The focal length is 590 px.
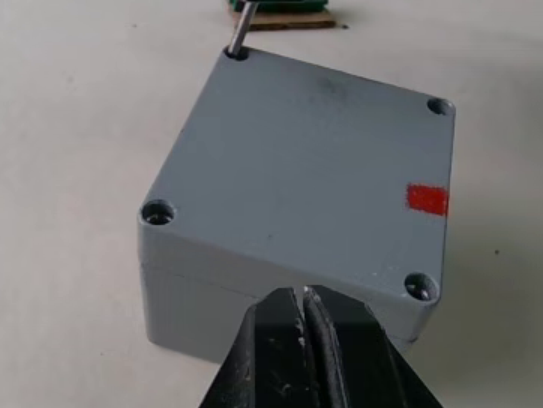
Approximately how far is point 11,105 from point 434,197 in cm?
16.6

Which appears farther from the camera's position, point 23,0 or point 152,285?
point 23,0

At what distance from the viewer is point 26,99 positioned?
0.758ft

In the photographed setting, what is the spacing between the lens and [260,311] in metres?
0.083

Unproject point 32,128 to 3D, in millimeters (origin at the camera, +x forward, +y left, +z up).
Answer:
(222, 90, 29)

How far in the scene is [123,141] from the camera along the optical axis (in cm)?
22.4

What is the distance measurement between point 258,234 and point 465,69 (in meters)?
0.192

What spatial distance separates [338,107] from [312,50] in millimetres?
120

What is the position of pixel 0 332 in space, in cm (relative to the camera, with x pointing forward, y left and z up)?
(16.6, 7.9, -3.7)

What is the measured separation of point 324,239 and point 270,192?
18mm

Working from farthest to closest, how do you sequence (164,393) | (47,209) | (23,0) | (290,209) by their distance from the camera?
1. (23,0)
2. (47,209)
3. (164,393)
4. (290,209)

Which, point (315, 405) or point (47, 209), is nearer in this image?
point (315, 405)

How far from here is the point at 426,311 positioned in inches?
5.05

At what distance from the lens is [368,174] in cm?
15.1

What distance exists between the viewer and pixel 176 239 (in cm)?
13.1

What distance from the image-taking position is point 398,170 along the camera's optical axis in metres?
0.154

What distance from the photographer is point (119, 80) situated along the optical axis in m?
0.246

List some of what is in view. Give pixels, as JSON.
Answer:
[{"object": "small screw", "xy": [236, 33]}]
